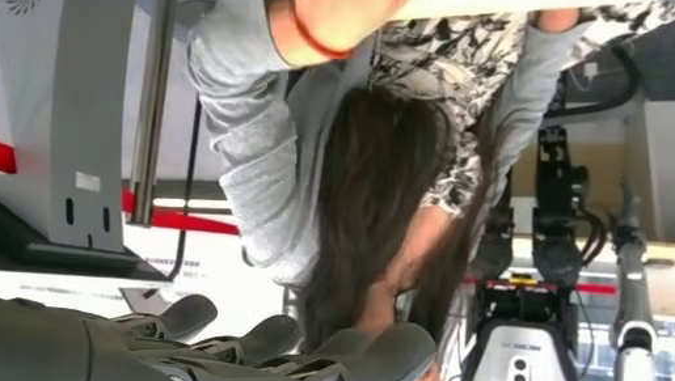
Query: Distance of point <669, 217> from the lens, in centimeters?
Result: 282.5 centimeters.
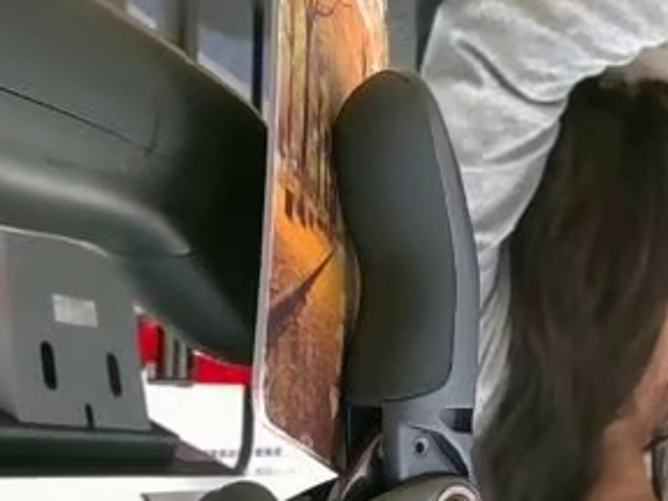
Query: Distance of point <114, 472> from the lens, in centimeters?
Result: 106.9 centimeters.
